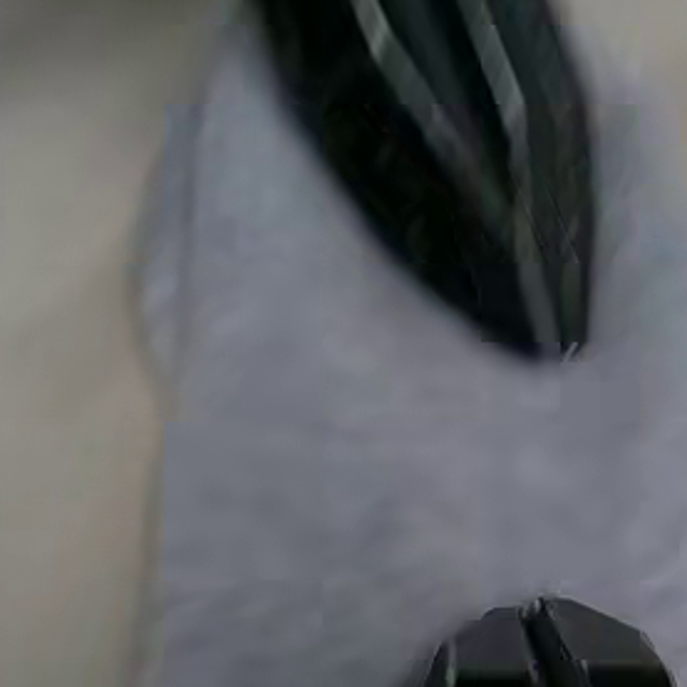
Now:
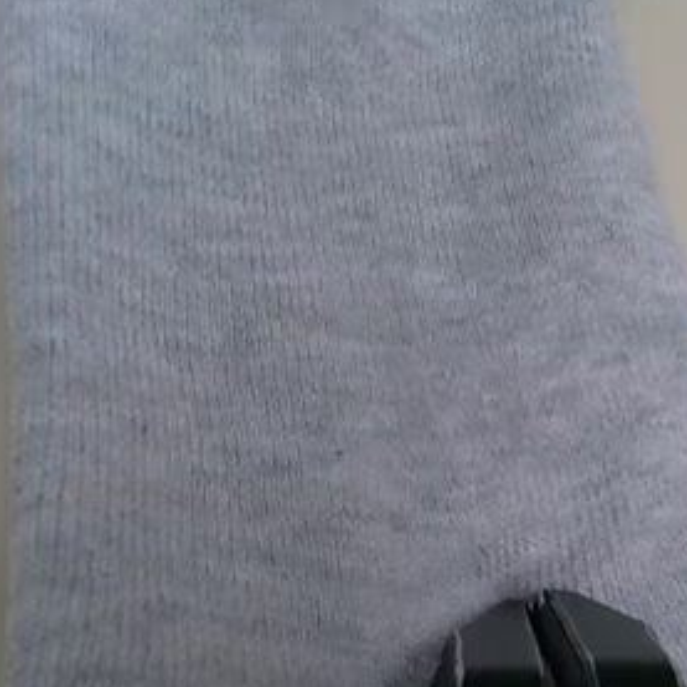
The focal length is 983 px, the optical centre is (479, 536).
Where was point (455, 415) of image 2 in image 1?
hidden
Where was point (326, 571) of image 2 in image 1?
out of view
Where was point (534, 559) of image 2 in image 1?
out of view
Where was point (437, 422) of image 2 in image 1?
hidden
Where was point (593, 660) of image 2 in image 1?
on the gripper
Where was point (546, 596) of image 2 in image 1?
on the gripper
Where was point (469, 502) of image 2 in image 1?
out of view
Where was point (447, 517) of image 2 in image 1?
out of view
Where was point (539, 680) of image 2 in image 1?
on the gripper
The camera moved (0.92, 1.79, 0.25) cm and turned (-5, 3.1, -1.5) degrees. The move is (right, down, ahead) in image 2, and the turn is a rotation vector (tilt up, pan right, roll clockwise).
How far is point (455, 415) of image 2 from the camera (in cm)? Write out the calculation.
Match in image 1: hidden, so can't triangulate
Estimated depth ≈ 10.1 cm
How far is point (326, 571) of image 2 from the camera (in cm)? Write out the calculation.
Match in image 1: out of view, so can't triangulate
Estimated depth ≈ 9.0 cm
